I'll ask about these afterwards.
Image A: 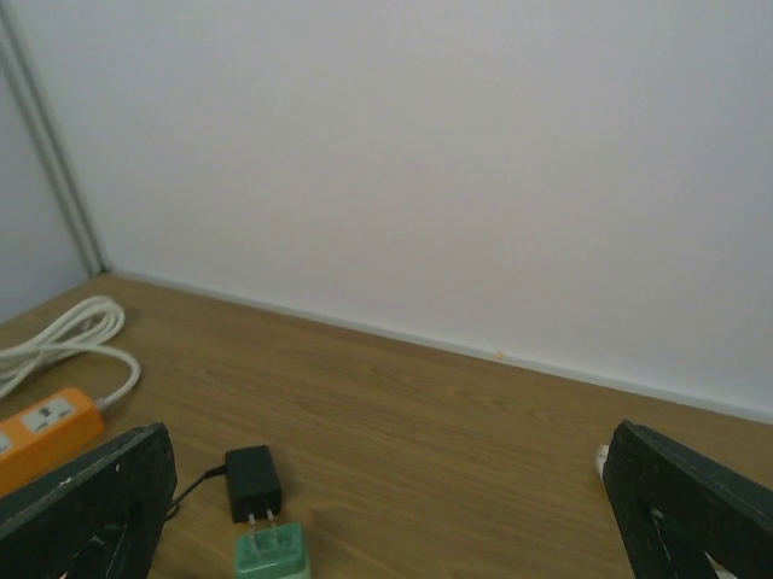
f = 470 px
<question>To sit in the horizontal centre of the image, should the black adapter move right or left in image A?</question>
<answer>right</answer>
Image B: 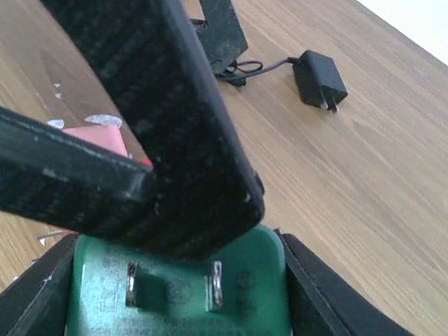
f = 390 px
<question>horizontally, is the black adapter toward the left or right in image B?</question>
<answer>right</answer>
